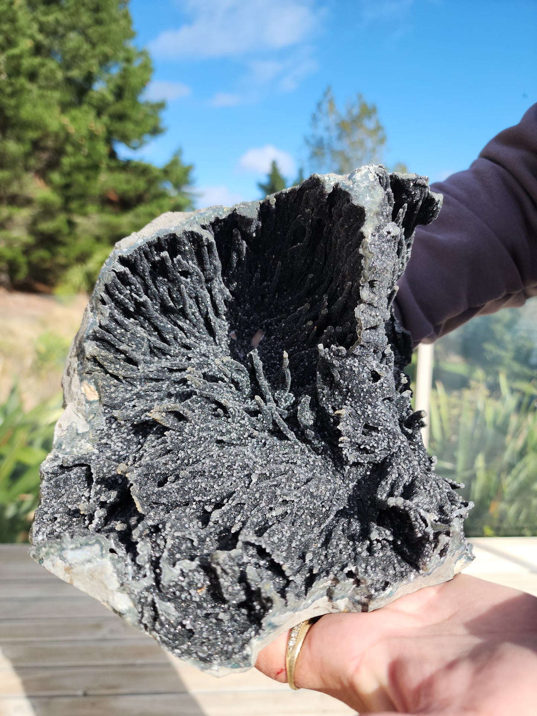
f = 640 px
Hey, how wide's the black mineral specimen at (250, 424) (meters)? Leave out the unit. 0.167
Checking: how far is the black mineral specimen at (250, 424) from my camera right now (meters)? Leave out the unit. 0.224
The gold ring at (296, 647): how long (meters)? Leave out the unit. 0.022
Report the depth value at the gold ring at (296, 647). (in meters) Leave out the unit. 0.210
